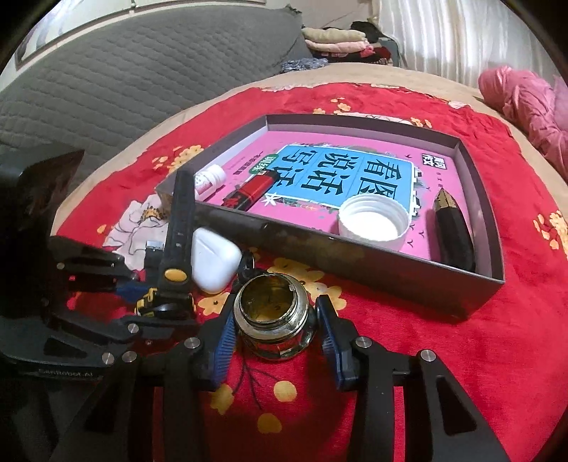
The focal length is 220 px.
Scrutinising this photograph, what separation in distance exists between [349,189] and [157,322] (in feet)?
0.601

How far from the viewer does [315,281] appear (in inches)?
5.54

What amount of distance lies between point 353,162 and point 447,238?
139 millimetres

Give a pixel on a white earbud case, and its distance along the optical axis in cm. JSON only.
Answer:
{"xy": [214, 261], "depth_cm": 15.5}

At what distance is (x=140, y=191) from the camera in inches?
10.98

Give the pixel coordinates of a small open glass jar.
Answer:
(274, 322)

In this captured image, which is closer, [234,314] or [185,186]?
[234,314]

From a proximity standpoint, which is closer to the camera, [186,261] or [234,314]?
[234,314]

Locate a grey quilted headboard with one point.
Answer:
(124, 81)

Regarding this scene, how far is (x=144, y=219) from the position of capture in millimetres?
218

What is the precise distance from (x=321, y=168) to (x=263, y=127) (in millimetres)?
166

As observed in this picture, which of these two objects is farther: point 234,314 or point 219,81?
point 219,81

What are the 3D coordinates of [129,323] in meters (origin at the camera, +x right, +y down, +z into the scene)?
(-0.088, 0.047, 0.100)

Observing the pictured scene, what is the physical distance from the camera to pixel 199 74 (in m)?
0.675

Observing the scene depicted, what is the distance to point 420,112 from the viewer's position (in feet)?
1.054

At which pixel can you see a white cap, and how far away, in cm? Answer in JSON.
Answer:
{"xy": [372, 221], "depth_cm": 15.0}

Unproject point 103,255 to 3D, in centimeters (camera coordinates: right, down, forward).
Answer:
(-14.1, 0.9, 13.4)

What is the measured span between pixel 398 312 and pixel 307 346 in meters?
0.058

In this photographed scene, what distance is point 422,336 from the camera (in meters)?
0.100

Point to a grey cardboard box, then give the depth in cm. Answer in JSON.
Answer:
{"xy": [355, 259], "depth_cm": 11.8}

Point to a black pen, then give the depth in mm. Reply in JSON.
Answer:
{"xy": [454, 231], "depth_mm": 110}

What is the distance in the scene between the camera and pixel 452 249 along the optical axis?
0.104 meters

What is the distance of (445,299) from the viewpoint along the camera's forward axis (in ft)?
0.325
